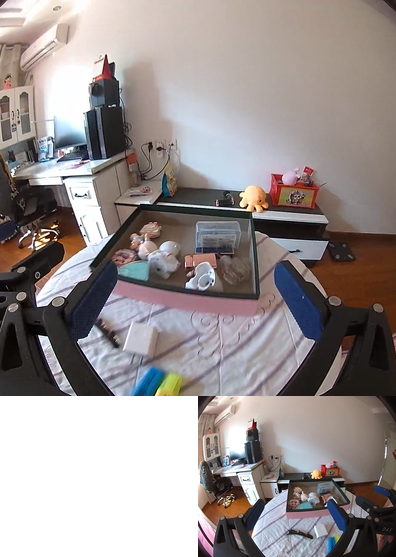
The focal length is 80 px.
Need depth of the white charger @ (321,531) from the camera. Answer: 8.1 inches
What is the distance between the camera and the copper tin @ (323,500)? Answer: 12.7 inches
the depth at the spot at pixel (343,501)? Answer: 12.4 inches
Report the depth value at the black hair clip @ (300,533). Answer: 8.4 inches
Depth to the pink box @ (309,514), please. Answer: 10.7 inches
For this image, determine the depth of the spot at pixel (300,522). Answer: 10.5 inches
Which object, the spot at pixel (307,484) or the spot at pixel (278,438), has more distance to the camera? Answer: the spot at pixel (278,438)
